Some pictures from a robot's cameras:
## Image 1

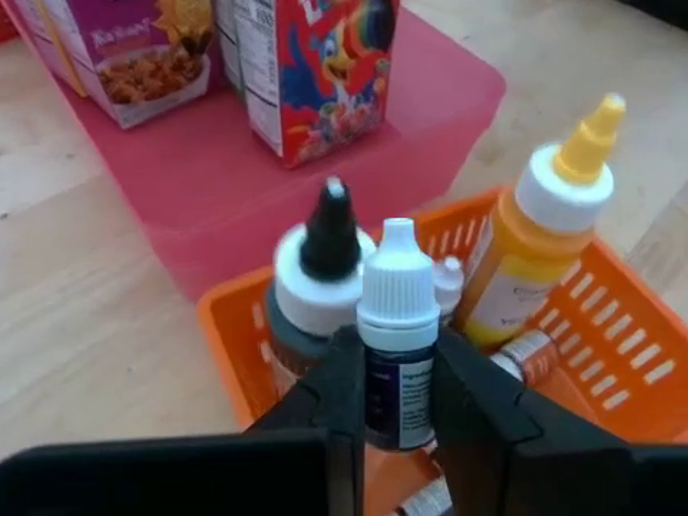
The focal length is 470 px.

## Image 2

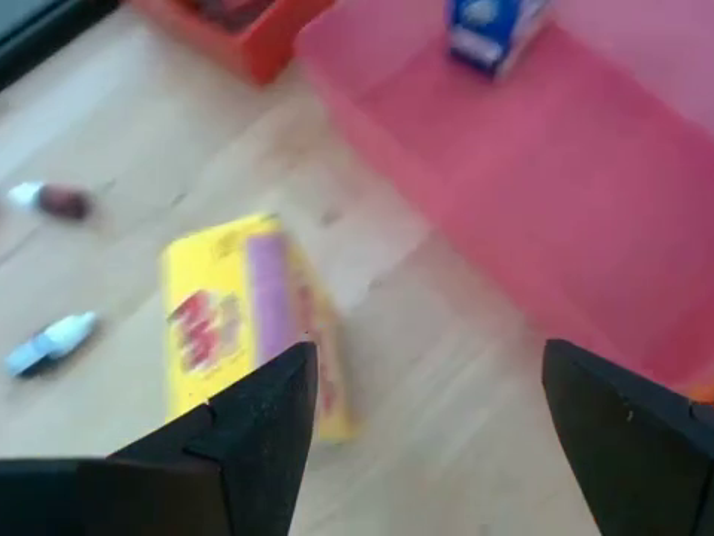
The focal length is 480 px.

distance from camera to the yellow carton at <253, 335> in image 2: 14.6 cm
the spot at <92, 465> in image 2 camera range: 3.9 cm
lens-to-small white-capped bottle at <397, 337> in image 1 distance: 9.1 cm
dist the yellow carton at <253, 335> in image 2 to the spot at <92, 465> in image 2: 10.8 cm
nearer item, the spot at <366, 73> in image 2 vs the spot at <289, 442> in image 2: The spot at <289, 442> in image 2
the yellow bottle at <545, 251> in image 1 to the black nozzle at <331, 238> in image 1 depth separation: 4.6 cm
